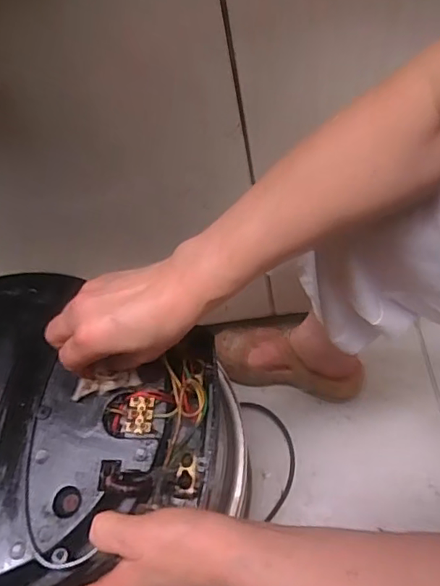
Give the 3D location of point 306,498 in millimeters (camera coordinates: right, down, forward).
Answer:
(132, 289, 773)

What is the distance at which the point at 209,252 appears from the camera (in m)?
0.368

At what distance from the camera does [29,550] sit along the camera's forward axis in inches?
15.96

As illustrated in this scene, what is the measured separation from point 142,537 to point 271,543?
88 millimetres

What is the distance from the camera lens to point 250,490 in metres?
0.785

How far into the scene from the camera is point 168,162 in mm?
510

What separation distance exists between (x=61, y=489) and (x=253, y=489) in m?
0.422

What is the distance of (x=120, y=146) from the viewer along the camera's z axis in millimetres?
495

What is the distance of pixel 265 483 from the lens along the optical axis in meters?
0.789

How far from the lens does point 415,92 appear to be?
28.3cm

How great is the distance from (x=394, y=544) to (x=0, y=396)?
0.321 metres

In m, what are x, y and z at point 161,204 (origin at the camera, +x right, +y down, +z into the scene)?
(-0.060, -0.101, 0.551)

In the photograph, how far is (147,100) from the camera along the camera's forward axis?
44.9 cm

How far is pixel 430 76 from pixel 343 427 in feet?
2.056

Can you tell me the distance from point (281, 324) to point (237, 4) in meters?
0.560

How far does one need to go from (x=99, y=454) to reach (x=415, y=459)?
527 mm

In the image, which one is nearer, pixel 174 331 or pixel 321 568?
pixel 321 568

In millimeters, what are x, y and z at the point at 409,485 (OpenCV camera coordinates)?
(280, 272, 752)

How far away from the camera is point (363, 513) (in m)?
0.750
